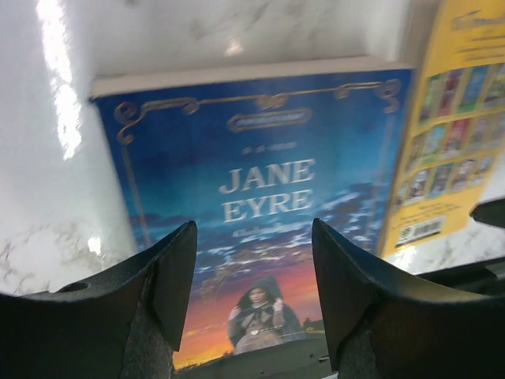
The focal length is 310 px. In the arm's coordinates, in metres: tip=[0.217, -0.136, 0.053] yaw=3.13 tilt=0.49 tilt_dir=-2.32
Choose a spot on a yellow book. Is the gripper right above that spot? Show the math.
Yellow book: pixel (456, 122)
Spot straight below the gripper: (240, 206)
Error right in the picture ≈ 0.166 m
Error up in the picture ≈ 0.023 m
Picture right, in the arm's axes = (cos(yaw), sin(yaw)) = (cos(3.13), sin(3.13)) = (-1.000, 0.012)
Picture up, in the arm's axes = (-sin(yaw), cos(yaw)) = (-0.012, -1.000)
Move = error right × picture right + error up × picture up = 0.166 × (-1.000, 0.012) + 0.023 × (-0.012, -1.000) = (-0.166, -0.021) m
Goal = tip + move = (0.217, -0.136) + (-0.166, -0.021) = (0.051, -0.157) m
Length of the move = √((-0.166)² + (-0.021)²) = 0.167 m
Lined up (within 0.02 m)? 0.167 ≥ 0.02, so no
